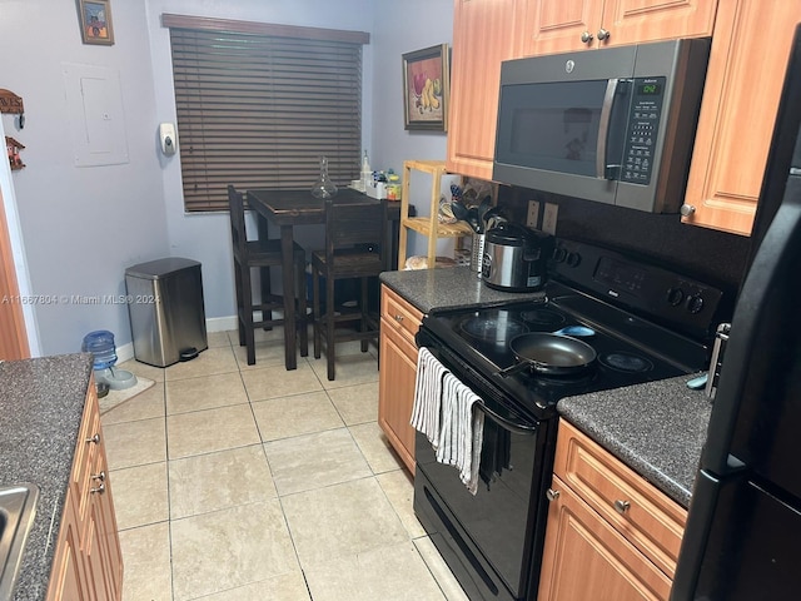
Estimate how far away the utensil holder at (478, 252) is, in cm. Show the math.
Opposite edges: (480, 233), (477, 276)
Actual size ≈ 18.2 cm
Apparent size = √((480 - 477)² + (276 - 233)²) = 43 px
Focal length ≈ 550 px
Depth = focal length × actual size / apparent size = 550 × 18.2 / 43 = 232.8 cm
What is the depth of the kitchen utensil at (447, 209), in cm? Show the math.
Opposite edges: (442, 196), (449, 223)
Actual size ≈ 13.4 cm
Apparent size = √((449 - 442)² + (223 - 196)²) = 28 px
Depth = focal length × actual size / apparent size = 550 × 13.4 / 28 = 263.2 cm
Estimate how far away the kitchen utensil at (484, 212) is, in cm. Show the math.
Opposite edges: (490, 196), (479, 231)
Actual size ≈ 16.3 cm
Apparent size = √((490 - 479)² + (231 - 196)²) = 37 px
Depth = focal length × actual size / apparent size = 550 × 16.3 / 37 = 242.3 cm
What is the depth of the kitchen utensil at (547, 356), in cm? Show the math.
Opposite edges: (511, 353), (596, 353)
Actual size ≈ 24.8 cm
Apparent size = 596 - 511 = 85 px
Depth = focal length × actual size / apparent size = 550 × 24.8 / 85 = 160.5 cm
